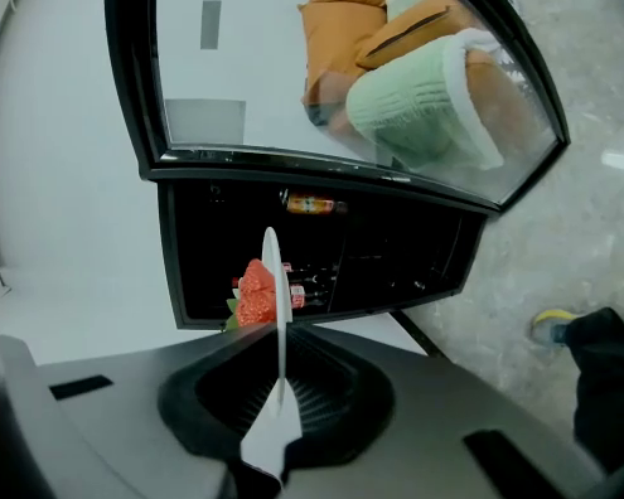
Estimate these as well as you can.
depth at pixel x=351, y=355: 73 millimetres.
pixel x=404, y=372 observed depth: 59 millimetres.
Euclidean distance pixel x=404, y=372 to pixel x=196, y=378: 69 millimetres.
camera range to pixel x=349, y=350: 76 millimetres.
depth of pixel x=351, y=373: 69 millimetres.
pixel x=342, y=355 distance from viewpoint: 76 millimetres.
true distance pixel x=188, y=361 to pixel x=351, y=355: 61 millimetres.
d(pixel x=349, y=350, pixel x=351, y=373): 10 millimetres.
